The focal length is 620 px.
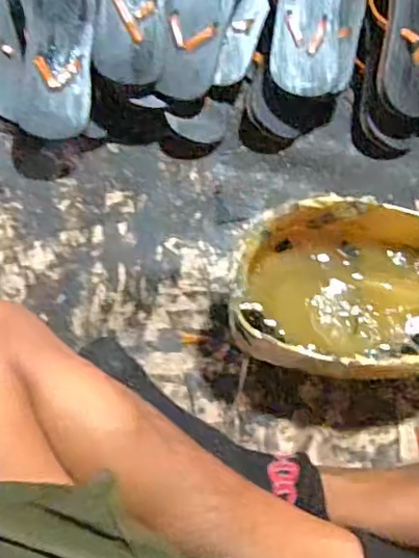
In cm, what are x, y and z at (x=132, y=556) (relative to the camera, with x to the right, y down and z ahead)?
(-4.6, 16.7, 39.9)

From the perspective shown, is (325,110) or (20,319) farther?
(325,110)

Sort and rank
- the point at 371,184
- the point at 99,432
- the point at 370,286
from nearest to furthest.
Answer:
the point at 99,432 → the point at 370,286 → the point at 371,184

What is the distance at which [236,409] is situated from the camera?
574 mm

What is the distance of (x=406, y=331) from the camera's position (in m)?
0.53

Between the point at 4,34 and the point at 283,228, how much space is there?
0.36 meters

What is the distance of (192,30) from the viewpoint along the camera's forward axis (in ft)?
1.90

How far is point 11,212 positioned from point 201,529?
0.35m

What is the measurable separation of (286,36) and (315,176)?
0.14 m

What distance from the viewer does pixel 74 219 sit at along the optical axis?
612mm

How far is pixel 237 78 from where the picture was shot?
23.67 inches

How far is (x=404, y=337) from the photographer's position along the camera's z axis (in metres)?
0.53

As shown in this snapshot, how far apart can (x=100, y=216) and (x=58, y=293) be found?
85 mm

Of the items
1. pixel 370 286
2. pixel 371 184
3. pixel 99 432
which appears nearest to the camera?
pixel 99 432

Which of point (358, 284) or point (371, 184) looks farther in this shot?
point (371, 184)

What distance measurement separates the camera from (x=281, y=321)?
0.55 meters

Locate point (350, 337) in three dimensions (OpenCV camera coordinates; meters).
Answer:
(0.121, 0.049, 0.540)

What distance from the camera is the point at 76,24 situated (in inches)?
22.57

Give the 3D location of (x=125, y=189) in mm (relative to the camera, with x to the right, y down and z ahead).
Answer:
(-85, -90, 622)

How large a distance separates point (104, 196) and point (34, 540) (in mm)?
334

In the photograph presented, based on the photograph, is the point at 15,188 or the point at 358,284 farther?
the point at 15,188

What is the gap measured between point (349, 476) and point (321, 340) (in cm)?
11.0

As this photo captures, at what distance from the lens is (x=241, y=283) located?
0.49 metres
